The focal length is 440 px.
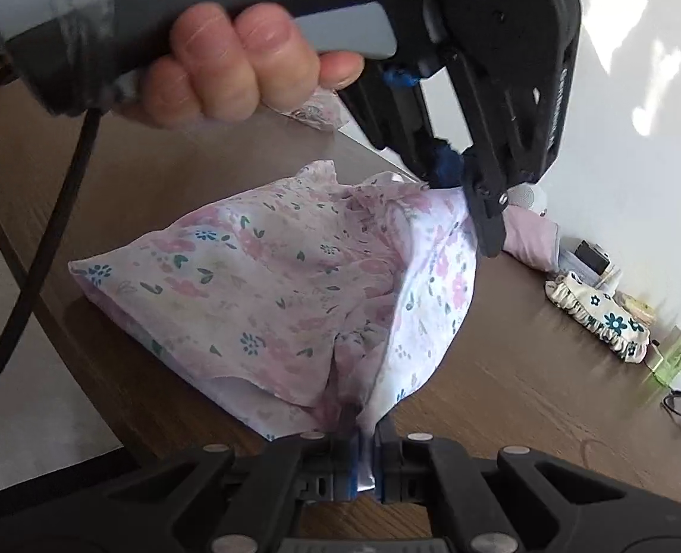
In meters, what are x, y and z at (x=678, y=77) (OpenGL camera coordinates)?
(0.637, 0.404, -0.607)

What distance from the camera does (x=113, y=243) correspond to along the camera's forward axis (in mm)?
202

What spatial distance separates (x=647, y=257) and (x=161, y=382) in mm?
847

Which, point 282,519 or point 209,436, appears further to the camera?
point 209,436

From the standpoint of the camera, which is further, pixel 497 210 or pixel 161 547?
pixel 497 210

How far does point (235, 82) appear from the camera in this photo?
103 mm

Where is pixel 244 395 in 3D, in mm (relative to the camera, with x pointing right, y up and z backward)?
(-34, -41, -148)

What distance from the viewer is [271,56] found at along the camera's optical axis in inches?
4.01

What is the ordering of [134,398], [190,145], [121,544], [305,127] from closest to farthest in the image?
1. [121,544]
2. [134,398]
3. [190,145]
4. [305,127]

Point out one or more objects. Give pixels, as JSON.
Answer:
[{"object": "garment", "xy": [271, 294]}]

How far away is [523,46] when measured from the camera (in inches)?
4.50

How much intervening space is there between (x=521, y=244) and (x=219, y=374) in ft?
2.191

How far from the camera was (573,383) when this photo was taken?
0.353 meters

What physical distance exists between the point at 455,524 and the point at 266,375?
0.105 metres

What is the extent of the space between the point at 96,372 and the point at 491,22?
0.568 feet

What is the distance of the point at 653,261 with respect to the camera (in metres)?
0.690

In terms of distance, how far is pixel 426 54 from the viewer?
139mm

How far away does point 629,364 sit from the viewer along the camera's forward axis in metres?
0.549
